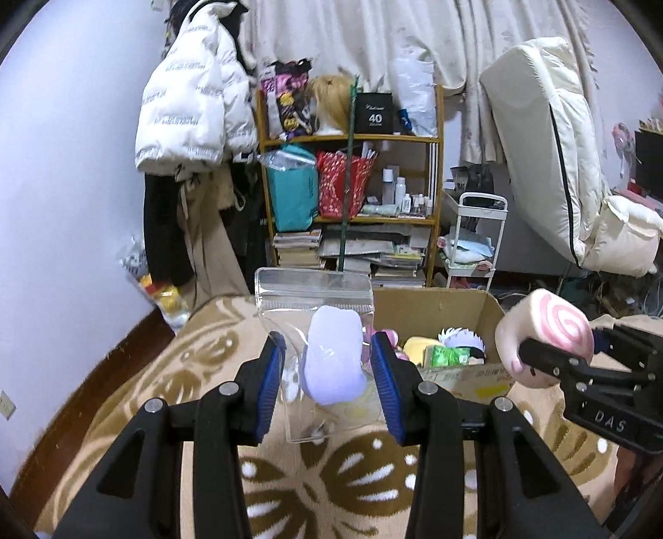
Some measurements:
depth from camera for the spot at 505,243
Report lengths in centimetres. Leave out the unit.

119.6

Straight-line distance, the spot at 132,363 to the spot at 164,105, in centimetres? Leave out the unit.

108.1

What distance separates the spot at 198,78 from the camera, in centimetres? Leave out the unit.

55.5

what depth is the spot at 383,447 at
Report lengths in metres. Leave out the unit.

0.246

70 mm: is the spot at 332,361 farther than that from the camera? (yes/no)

Yes.

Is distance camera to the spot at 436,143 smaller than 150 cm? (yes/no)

Yes.

